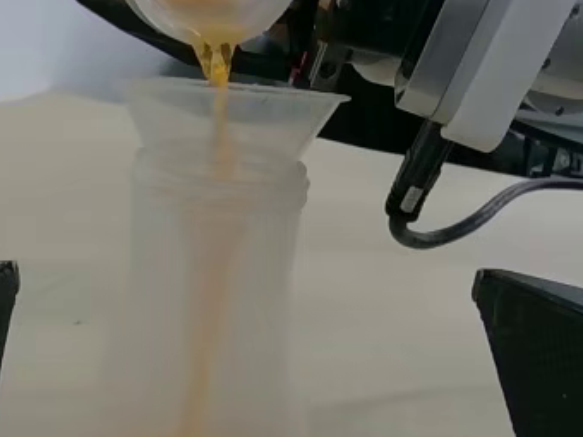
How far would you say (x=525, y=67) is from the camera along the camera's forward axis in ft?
0.634

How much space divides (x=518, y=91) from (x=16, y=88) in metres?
0.696

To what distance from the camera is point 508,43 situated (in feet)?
0.622

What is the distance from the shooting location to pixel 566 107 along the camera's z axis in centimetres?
24.0

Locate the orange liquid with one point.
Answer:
(215,50)

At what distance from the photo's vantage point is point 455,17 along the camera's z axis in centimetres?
18.9

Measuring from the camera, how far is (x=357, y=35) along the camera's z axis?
0.192 metres

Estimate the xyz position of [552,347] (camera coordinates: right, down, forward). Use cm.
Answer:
(3.2, 1.6, 8.7)

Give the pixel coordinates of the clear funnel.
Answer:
[235, 113]

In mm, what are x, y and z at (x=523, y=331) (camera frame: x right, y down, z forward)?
(31, 15, 94)

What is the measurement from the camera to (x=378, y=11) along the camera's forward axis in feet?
0.620

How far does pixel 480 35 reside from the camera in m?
0.189

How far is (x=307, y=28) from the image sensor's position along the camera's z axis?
0.206 meters
